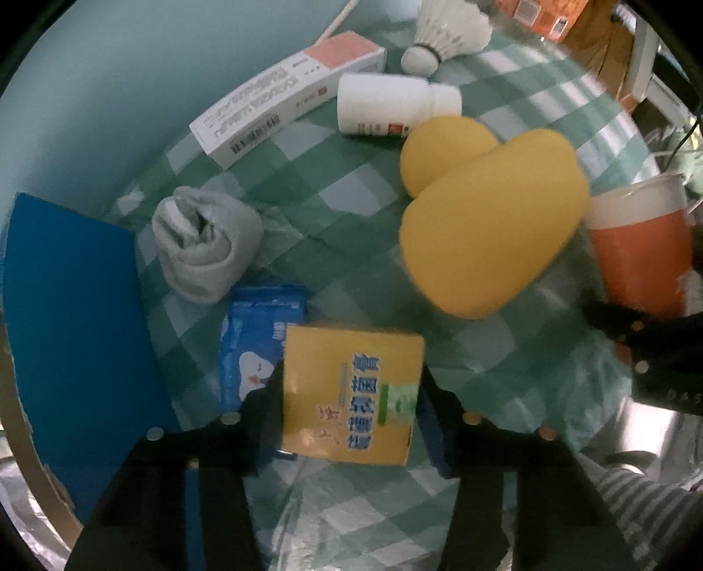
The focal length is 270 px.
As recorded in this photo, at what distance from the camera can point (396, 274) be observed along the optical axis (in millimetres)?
145

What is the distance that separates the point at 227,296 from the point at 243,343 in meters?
0.038

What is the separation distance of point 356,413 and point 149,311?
0.167 metres

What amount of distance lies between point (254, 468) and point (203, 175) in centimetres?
18.2

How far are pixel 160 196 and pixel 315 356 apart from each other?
0.179 meters

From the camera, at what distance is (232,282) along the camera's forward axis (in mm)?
131

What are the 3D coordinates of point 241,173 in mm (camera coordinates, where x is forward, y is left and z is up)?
(156, 72, 78)

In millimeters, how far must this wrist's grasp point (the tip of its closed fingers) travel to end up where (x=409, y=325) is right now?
38

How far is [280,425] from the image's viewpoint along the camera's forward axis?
9.1 cm

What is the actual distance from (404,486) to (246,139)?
0.247 meters

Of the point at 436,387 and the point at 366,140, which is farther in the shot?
the point at 366,140

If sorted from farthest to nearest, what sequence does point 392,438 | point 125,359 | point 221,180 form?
point 221,180, point 125,359, point 392,438

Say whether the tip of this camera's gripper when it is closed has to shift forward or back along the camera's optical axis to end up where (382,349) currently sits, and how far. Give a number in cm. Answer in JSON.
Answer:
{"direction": "back", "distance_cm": 3.6}

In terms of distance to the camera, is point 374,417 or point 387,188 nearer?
point 374,417

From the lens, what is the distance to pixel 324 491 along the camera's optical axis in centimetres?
14.1

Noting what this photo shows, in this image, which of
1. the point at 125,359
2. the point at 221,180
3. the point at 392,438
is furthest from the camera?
the point at 221,180

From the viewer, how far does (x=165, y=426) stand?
0.430 ft

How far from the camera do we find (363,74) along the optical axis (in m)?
0.125

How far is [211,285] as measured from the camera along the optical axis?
0.418ft

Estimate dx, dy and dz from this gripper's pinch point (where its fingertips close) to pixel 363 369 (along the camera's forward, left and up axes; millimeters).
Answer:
(-36, -5, 7)

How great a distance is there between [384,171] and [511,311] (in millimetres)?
112

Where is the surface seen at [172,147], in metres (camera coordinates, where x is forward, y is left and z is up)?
(0.163, 0.148, 0.120)

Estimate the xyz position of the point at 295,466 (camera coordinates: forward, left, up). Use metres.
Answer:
(0.144, 0.035, -0.112)

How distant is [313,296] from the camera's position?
14.8cm

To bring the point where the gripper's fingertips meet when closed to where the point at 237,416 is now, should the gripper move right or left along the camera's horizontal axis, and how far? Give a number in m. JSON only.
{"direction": "left", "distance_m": 0.037}

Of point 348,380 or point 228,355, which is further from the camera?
point 228,355

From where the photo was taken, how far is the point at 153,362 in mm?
144
